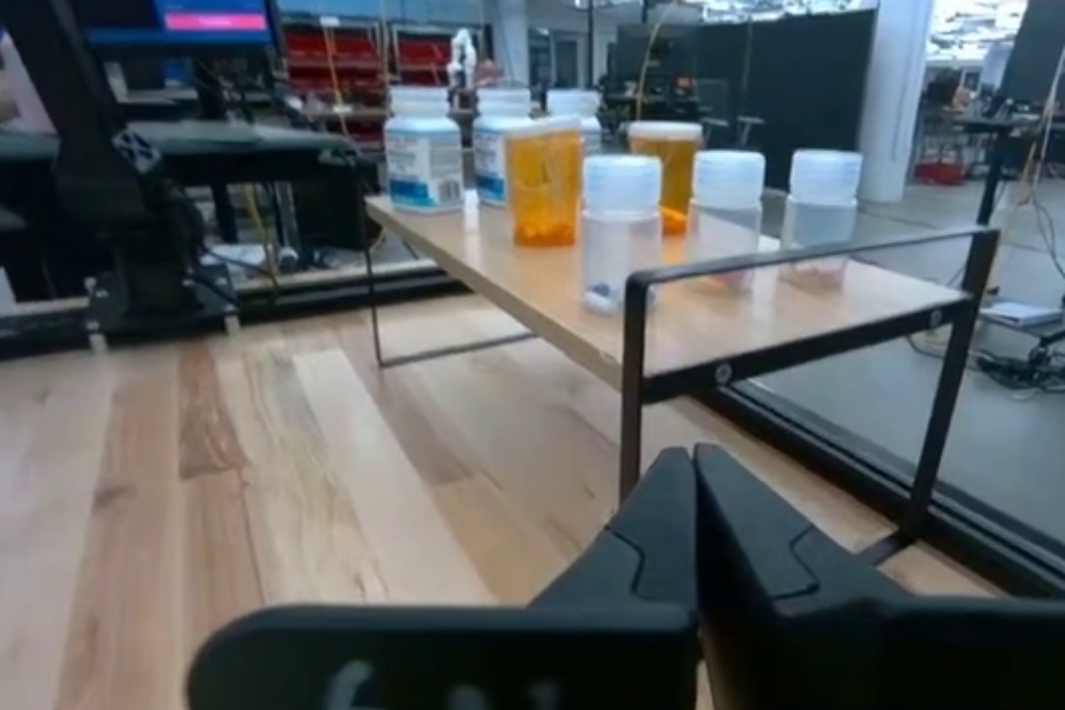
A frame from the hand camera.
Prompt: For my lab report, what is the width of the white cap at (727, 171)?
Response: From the image, the width of the white cap at (727, 171) is estimated at 1.2 inches.

